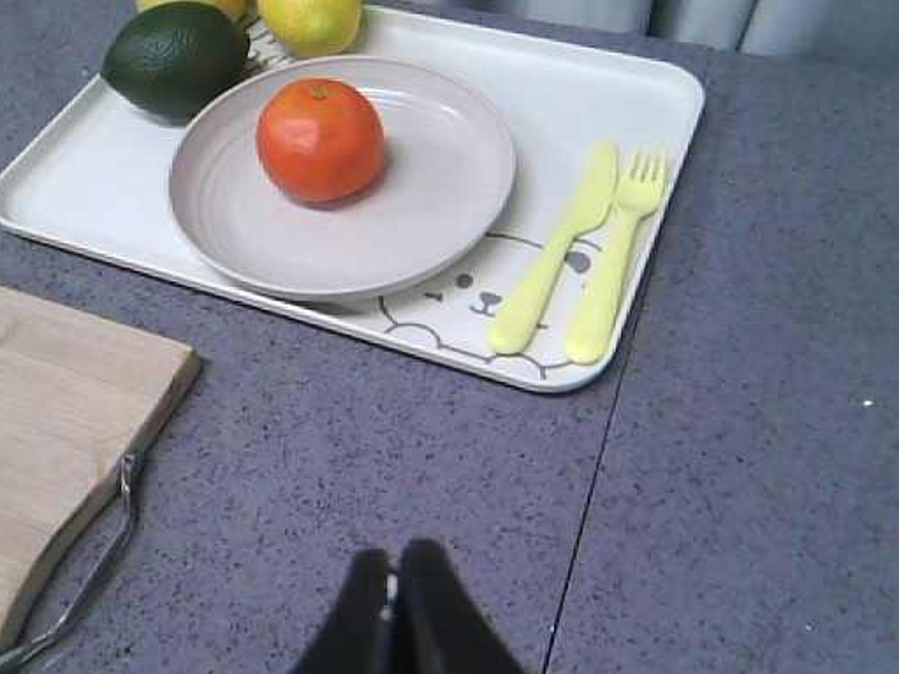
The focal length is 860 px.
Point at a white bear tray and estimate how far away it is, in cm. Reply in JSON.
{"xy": [609, 113], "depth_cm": 53.9}
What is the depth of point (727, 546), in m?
0.374
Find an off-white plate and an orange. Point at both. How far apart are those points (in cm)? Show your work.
Off-white plate: pixel (433, 194), depth ≈ 50.8 cm
Orange: pixel (319, 141), depth ≈ 46.4 cm
Difference in the image plane ≈ 6.6 cm
Depth difference = 50.8 − 46.4 = 4.4 cm
Distance = √(difference in the image plane² + depth difference²) = √(6.6² + 4.4²) = 7.9 cm
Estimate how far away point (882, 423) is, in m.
0.405
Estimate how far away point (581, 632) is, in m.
0.356
